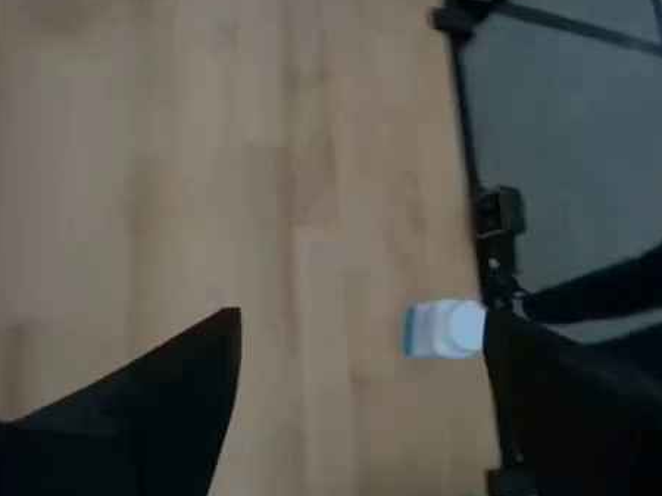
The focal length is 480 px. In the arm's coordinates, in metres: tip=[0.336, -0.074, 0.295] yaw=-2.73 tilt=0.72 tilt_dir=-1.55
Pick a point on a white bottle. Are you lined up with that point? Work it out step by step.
White bottle: at (443, 333)
Going straight down, the gripper lands at: (220, 383)
Offset right in the picture ≈ 0.170 m
Offset up in the picture ≈ 0.040 m
Picture right, in the arm's axes = (cos(yaw), sin(yaw)) = (cos(-2.73), sin(-2.73)) = (-0.916, -0.400)
Picture up, in the arm's axes = (-sin(yaw), cos(yaw)) = (0.400, -0.916)
Move = offset right × picture right + offset up × picture up = 0.170 × (-0.916, -0.400) + 0.040 × (0.400, -0.916) = (-0.140, -0.105) m
Goal = tip + move = (0.336, -0.074) + (-0.140, -0.105) = (0.196, -0.179) m
Length of the move = √((-0.140)² + (-0.105)²) = 0.175 m
Lined up (within 0.02 m)? 0.175 ≥ 0.02, so no
